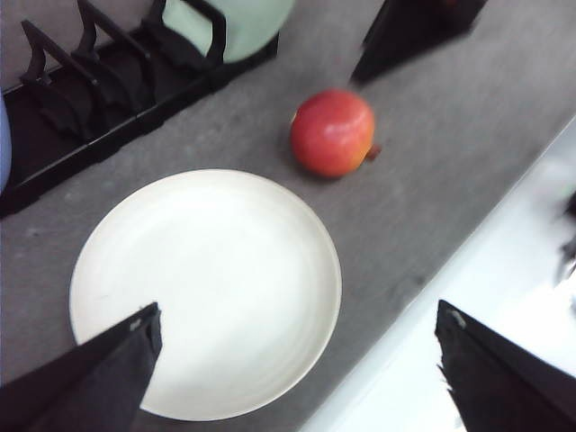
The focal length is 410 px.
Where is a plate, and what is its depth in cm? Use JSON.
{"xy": [235, 258], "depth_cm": 35.7}
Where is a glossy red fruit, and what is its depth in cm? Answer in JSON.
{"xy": [333, 123], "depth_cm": 37.0}
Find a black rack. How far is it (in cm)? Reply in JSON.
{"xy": [130, 81], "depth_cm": 42.2}
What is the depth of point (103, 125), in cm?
37.8
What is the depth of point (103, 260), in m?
0.325
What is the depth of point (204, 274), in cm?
34.5
